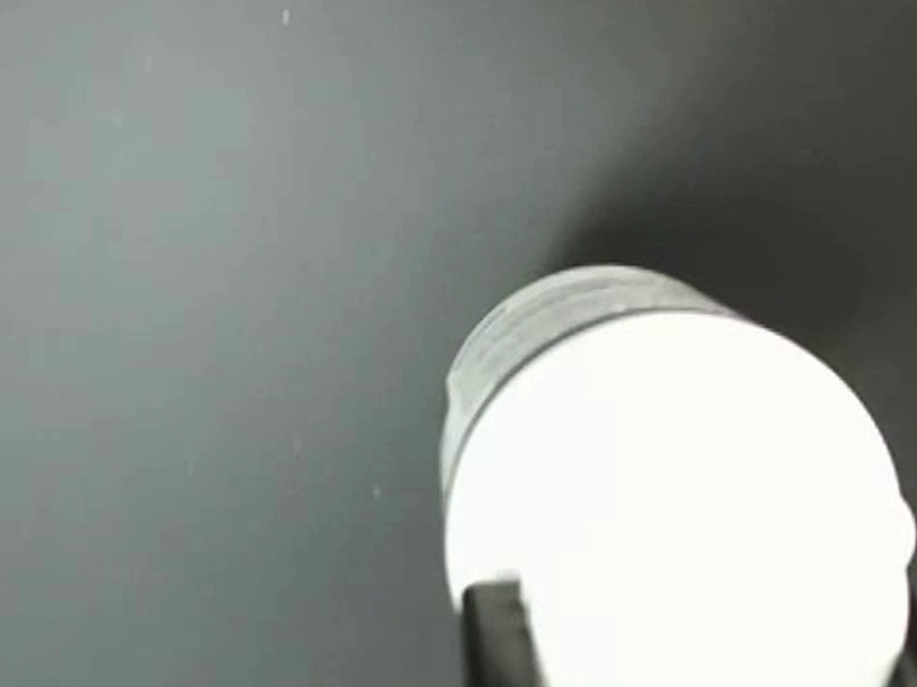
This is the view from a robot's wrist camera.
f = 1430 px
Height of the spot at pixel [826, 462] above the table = 0.130 metres
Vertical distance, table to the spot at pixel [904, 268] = 0.000 metres
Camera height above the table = 0.287 metres
